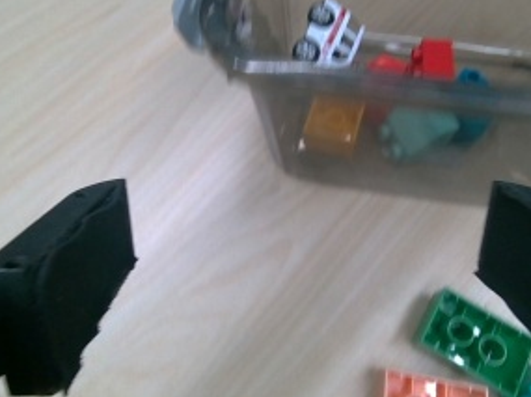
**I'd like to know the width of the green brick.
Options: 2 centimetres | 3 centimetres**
3 centimetres

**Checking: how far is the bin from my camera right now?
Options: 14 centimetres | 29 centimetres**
14 centimetres

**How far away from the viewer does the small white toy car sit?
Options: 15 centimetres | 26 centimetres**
26 centimetres

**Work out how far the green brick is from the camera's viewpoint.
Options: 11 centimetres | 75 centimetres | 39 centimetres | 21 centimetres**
21 centimetres

